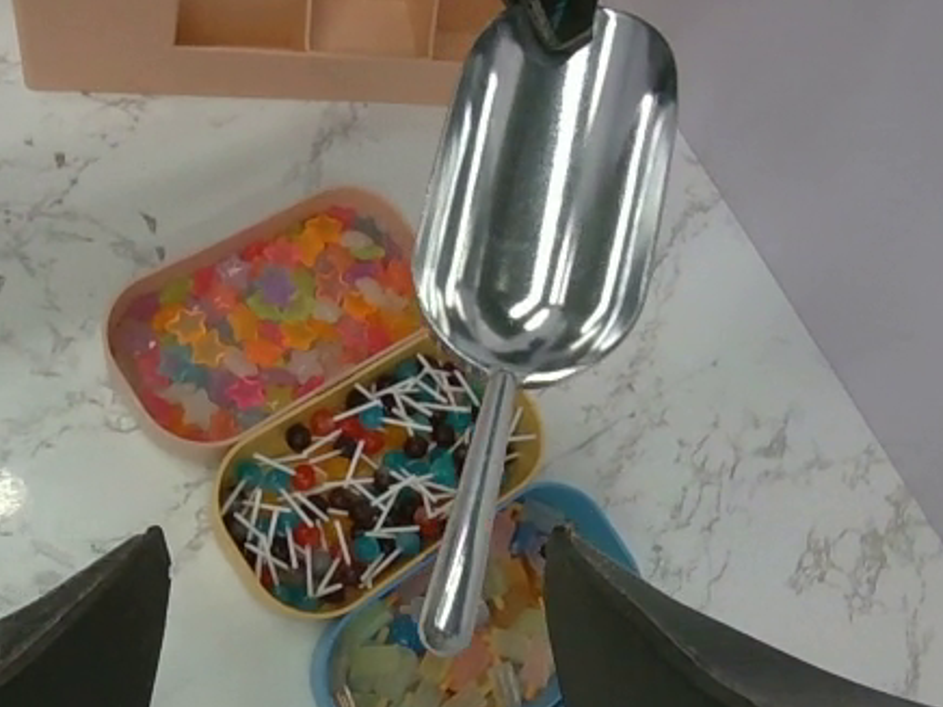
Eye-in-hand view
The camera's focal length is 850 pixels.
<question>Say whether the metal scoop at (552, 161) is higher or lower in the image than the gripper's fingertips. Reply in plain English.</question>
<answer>In the image, the metal scoop at (552, 161) appears higher than the gripper's fingertips.</answer>
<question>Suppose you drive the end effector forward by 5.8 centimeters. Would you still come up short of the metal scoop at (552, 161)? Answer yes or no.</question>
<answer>yes</answer>
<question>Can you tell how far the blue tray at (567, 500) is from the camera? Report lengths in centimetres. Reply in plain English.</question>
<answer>Relative to the camera, the blue tray at (567, 500) sits at a depth of 48.3 centimeters.</answer>
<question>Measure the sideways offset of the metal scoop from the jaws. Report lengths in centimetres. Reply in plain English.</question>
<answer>In the left-right direction, the metal scoop is displaced from the claw by 5.0 centimeters to the right.</answer>
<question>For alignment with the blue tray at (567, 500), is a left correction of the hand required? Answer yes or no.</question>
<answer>no</answer>
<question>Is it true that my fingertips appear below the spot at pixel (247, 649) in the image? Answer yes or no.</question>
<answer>No.</answer>
